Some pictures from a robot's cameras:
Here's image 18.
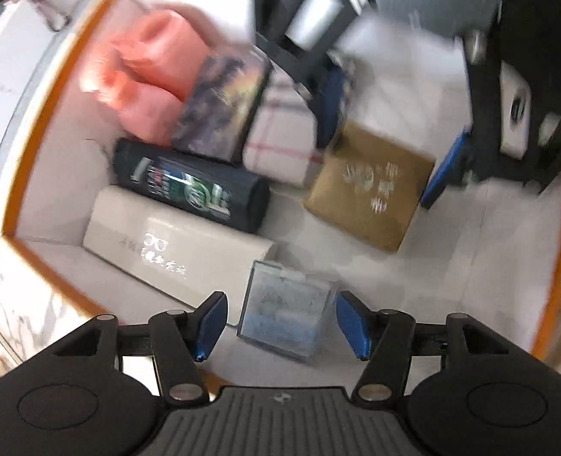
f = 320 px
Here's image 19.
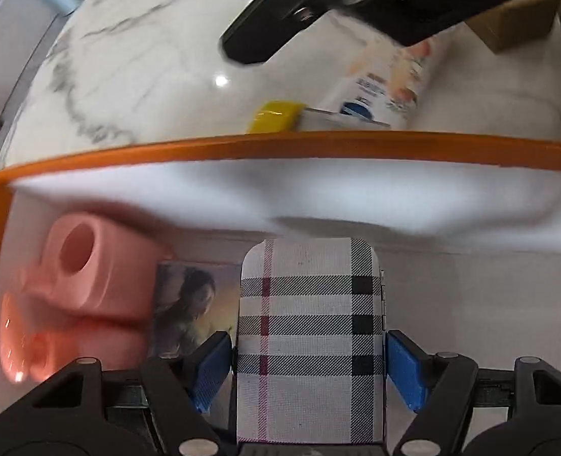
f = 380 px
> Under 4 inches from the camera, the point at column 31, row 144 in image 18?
no
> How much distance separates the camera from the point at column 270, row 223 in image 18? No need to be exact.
about 9 inches
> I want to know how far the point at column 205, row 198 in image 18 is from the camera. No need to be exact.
about 8 inches
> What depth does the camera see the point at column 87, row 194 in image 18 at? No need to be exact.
about 9 inches
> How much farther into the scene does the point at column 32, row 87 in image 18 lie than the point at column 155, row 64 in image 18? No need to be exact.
about 34 inches
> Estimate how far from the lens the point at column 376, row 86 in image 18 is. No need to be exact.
about 9 inches
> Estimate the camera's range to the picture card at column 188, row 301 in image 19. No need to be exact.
about 8 inches
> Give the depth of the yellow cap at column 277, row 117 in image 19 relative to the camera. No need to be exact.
about 7 inches
